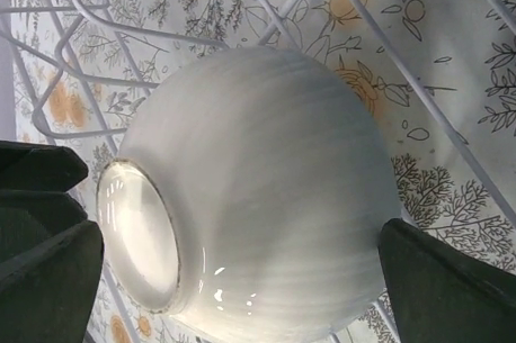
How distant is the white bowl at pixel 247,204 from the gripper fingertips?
Approximately 1.4 centimetres

